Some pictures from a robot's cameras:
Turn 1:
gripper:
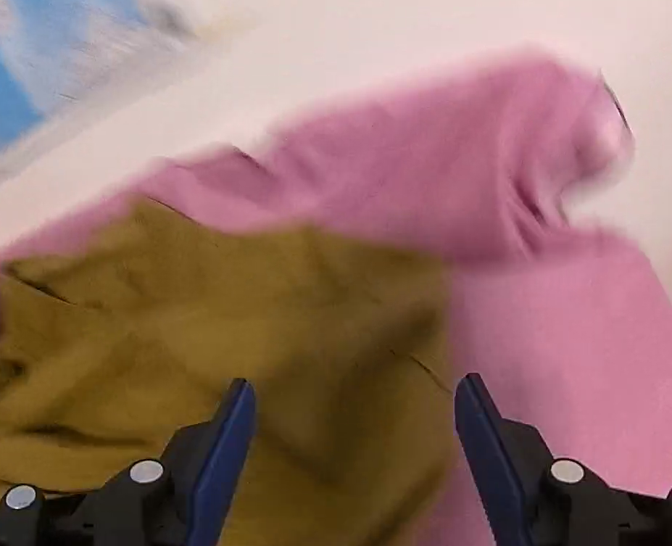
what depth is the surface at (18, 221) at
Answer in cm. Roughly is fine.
37 cm
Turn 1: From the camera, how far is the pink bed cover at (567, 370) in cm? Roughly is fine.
19 cm
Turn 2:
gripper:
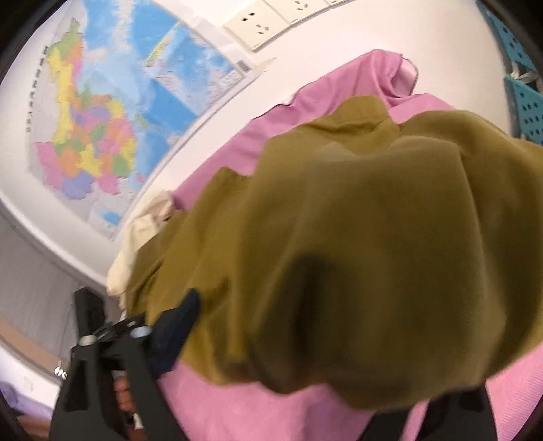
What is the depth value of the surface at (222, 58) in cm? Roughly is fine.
27 cm
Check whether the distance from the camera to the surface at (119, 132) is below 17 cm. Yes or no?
no
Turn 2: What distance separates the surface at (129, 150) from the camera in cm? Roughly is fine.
42 cm
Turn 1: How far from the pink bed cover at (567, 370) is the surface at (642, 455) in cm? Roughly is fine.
6 cm
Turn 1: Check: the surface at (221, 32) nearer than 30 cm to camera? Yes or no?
yes
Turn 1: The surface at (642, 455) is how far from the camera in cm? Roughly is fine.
15 cm
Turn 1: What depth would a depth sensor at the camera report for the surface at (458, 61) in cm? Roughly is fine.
25 cm
